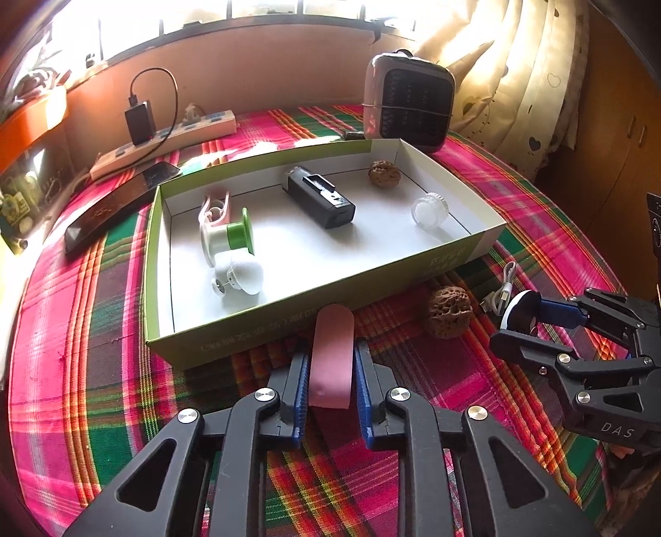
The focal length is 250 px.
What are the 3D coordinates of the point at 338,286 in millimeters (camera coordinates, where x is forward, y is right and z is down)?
(115, 4, 3)

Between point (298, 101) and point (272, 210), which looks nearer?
point (272, 210)

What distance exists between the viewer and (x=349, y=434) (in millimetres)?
105

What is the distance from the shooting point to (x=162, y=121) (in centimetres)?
35.1

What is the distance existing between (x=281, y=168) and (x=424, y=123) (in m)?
0.19

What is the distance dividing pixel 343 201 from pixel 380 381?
0.430 feet

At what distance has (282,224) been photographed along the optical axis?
18.6 cm

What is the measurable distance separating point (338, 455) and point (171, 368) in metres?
0.10

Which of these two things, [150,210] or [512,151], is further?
[512,151]

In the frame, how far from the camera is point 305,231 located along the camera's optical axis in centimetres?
18.2

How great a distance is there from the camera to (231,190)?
199mm

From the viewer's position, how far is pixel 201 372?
0.12 metres

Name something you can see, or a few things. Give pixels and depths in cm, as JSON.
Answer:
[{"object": "pink eraser", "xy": [333, 355], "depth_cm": 10.4}, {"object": "box", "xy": [488, 238], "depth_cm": 15.8}]

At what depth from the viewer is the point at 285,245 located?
0.17 metres

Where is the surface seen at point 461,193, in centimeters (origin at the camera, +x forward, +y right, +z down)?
(19.1, 11.3, -7.6)

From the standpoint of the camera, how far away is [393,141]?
9.13 inches

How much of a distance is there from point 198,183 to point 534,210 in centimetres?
39.5

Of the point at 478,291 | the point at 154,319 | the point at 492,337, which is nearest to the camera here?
the point at 154,319
